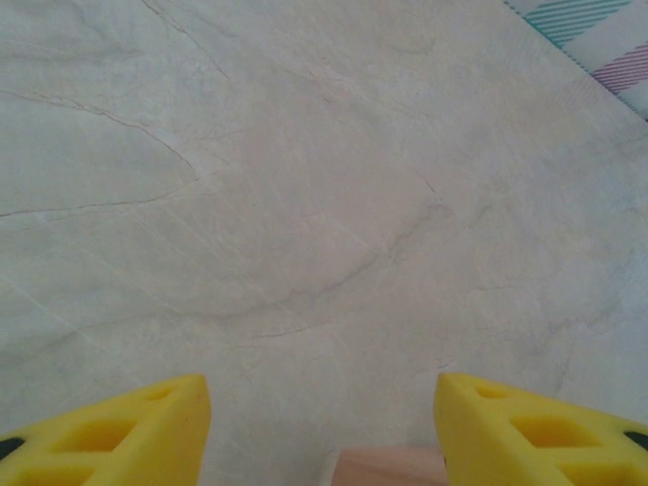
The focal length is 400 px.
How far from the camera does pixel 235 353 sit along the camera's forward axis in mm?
165

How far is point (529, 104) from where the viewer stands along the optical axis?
0.394 metres

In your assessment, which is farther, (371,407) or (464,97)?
(464,97)

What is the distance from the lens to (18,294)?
0.129m

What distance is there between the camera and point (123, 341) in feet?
0.469

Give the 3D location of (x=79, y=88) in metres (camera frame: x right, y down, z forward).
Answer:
(-0.095, -0.062, 0.156)

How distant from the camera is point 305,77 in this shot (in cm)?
22.8

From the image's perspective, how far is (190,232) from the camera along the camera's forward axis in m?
0.167

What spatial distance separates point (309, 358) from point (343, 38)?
0.658 feet

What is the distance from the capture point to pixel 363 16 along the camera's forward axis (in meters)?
0.274

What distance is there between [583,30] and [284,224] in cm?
52.5

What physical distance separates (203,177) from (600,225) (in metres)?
0.432

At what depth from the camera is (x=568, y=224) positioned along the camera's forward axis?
0.377 metres

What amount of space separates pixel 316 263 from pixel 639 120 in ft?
2.224

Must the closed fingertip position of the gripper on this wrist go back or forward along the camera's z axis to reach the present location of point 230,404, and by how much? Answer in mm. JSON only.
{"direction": "forward", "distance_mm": 66}

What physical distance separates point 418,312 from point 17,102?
211 millimetres

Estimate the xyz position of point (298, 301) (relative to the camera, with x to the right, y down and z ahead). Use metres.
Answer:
(-0.009, 0.027, 0.189)

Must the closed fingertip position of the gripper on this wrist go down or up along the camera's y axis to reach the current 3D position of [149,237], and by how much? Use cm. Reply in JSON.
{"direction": "up", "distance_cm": 3.8}

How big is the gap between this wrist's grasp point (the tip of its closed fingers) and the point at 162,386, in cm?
3.5

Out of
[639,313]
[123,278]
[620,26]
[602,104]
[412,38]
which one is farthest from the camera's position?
[602,104]

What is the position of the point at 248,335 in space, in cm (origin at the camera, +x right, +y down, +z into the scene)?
(-3.0, 3.9, 17.1)

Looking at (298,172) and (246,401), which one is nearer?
(246,401)

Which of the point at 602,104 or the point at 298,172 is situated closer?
the point at 298,172

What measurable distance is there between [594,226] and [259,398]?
408 millimetres

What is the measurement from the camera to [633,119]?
59.4 centimetres

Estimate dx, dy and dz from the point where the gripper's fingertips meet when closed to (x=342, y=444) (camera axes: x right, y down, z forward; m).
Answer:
(0.011, 0.058, 0.090)

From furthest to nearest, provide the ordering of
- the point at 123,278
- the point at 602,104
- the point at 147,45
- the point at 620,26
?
the point at 602,104, the point at 620,26, the point at 147,45, the point at 123,278
